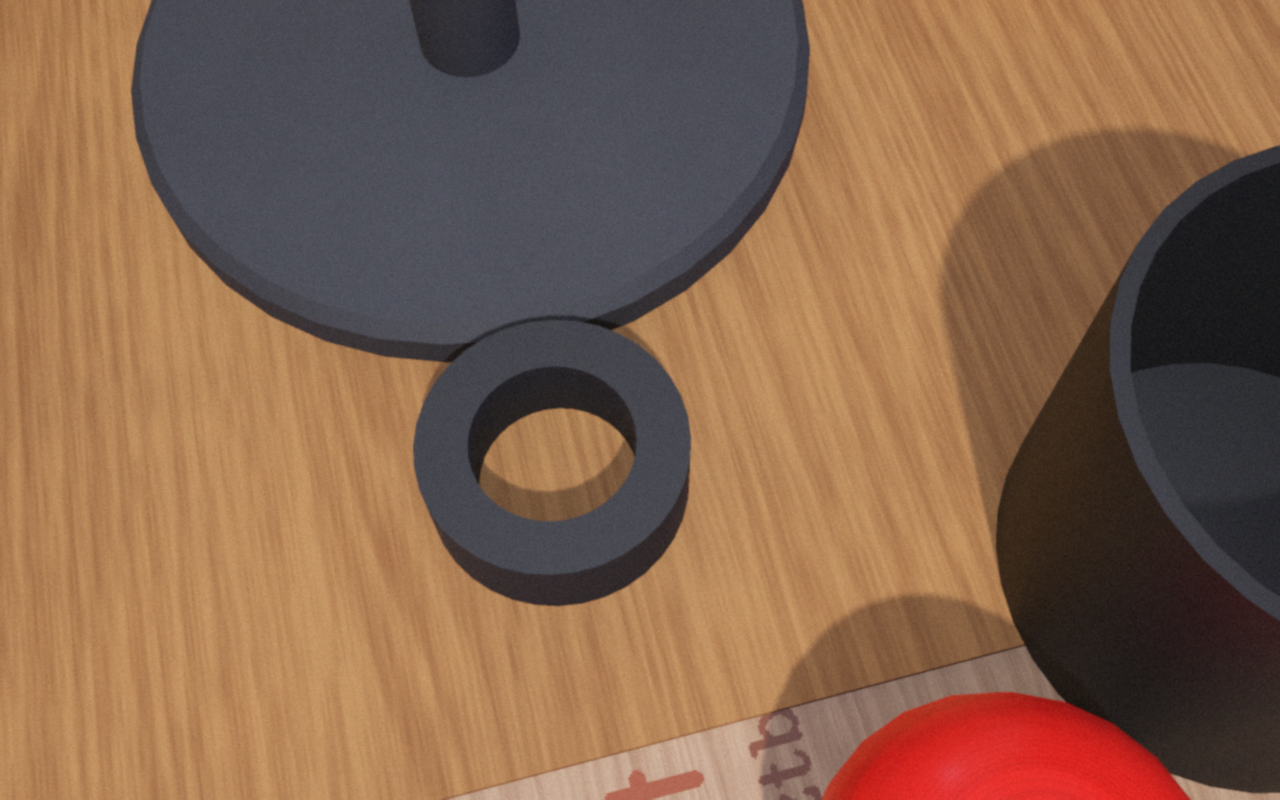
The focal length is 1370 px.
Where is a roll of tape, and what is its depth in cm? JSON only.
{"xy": [526, 387], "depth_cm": 27.1}
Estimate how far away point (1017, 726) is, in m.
0.203
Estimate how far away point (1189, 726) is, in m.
0.226
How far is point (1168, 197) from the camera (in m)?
0.303
